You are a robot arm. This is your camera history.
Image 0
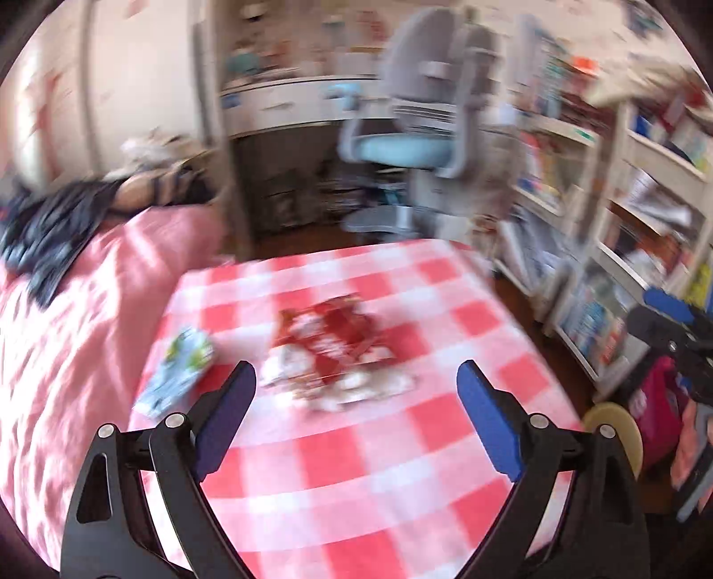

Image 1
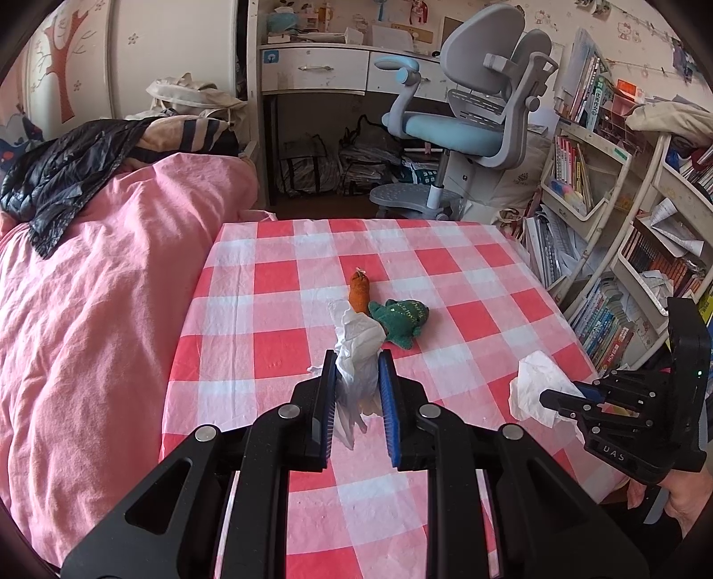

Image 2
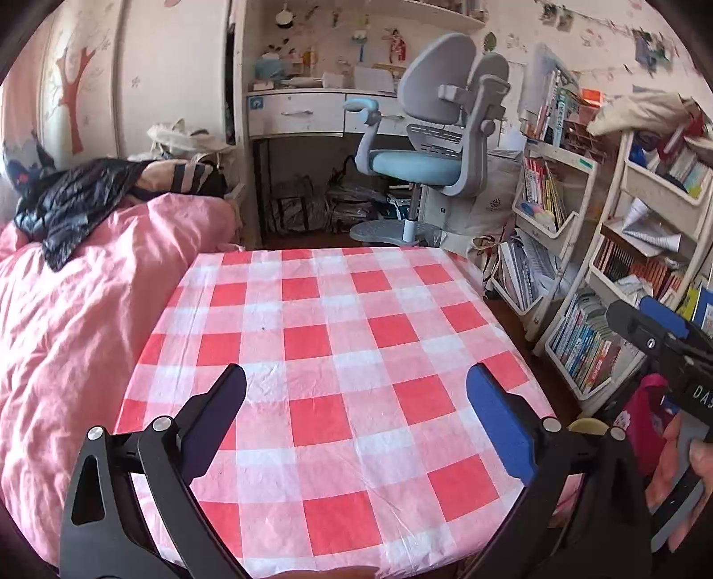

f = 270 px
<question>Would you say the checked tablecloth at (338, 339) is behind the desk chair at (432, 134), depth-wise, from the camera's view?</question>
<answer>no</answer>
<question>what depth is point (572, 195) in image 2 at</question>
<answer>0.730 m</answer>
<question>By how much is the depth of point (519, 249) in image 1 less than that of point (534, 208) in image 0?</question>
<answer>0.258 m</answer>
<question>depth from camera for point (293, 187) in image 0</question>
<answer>1.358 m</answer>
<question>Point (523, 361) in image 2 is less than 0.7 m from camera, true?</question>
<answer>yes</answer>
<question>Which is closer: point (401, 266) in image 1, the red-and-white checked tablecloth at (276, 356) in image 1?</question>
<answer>the red-and-white checked tablecloth at (276, 356) in image 1</answer>
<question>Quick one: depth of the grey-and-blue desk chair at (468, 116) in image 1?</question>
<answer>0.607 m</answer>
